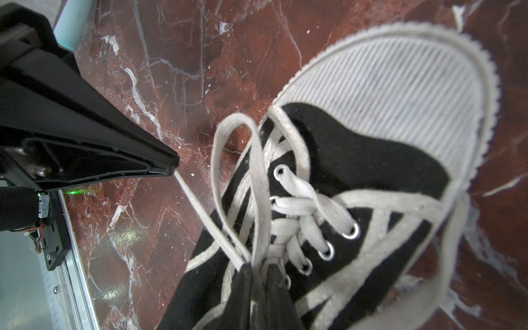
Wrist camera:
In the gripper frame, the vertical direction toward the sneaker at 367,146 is up.
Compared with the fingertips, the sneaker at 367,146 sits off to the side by 0.047 metres right.
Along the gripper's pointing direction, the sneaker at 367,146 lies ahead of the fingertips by 0.010 metres.
